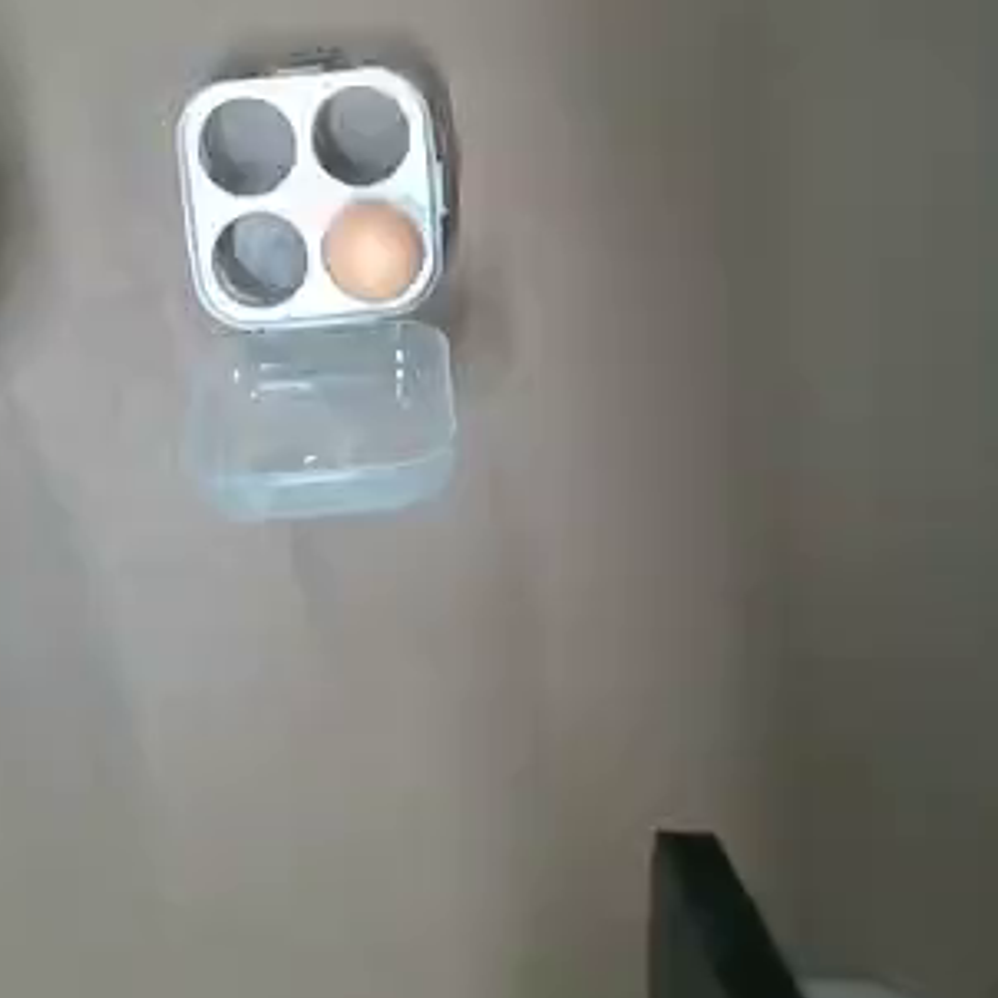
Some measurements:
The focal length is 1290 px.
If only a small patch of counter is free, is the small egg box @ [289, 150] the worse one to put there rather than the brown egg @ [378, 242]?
yes
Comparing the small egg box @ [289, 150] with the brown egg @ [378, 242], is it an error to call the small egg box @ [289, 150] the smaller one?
yes
